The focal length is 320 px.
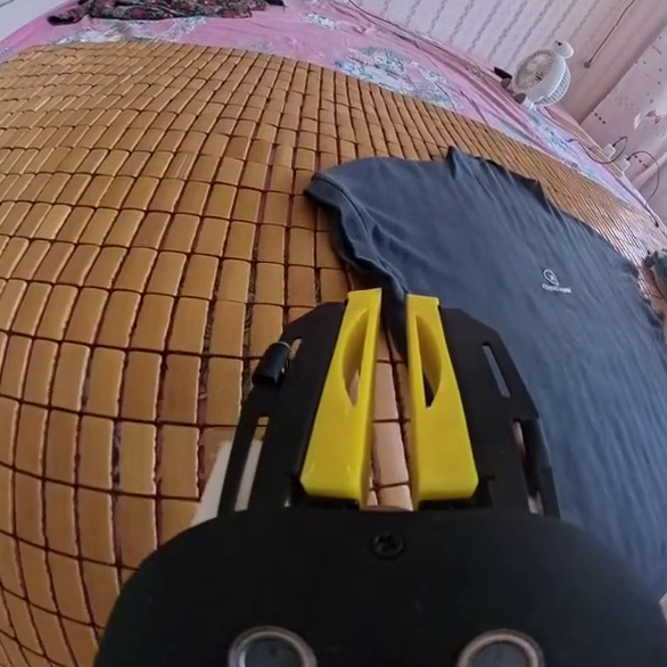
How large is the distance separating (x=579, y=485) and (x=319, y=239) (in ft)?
1.225

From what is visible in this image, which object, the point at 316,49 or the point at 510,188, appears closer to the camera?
the point at 510,188

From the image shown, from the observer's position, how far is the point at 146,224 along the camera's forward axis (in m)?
0.270

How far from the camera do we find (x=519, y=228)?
1.463 feet

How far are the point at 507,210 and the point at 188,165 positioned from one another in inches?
19.12

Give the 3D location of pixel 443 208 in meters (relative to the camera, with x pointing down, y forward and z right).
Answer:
(-0.172, 0.400, 0.148)

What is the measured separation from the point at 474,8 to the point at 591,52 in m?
1.001

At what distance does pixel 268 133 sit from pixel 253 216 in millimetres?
165

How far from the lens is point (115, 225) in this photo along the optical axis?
0.853ft

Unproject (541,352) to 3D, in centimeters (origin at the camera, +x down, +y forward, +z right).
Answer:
(2.8, 32.1, 23.9)

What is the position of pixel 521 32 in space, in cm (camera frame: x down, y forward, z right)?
(-193.6, 121.0, 111.8)

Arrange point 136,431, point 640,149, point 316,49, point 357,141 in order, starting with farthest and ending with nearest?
point 640,149, point 316,49, point 357,141, point 136,431

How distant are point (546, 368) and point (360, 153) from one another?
38.1 centimetres

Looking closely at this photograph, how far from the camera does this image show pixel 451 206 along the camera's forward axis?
41.0 cm

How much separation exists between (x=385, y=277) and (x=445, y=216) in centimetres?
17.4

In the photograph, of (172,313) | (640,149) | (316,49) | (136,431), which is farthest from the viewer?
(640,149)

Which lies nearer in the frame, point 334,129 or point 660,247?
point 334,129

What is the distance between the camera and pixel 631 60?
1.093 m

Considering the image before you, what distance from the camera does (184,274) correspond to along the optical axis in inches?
10.17

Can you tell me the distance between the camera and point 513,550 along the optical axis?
44 mm

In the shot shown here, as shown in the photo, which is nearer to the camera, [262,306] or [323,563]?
[323,563]

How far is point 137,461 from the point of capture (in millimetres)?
187

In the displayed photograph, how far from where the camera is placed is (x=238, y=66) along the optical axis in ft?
1.553
